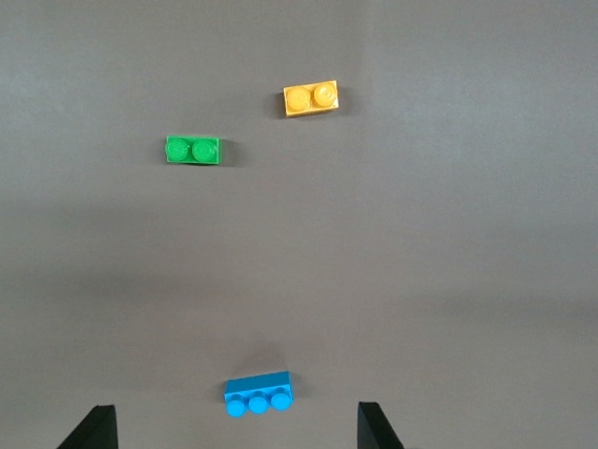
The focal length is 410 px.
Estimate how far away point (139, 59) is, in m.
0.504
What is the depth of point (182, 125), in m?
0.524
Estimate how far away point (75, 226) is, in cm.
56.1
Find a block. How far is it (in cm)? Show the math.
Location: (255, 393)
Opposite edges: (225, 399), (292, 389)
Apparent size = sqrt((292 - 225)^2 + (399 - 389)^2) = 68 px
Actual size: about 9.7 cm
Depth = focal length * actual size / apparent size = 410 * 9.7 / 68 = 58.5 cm
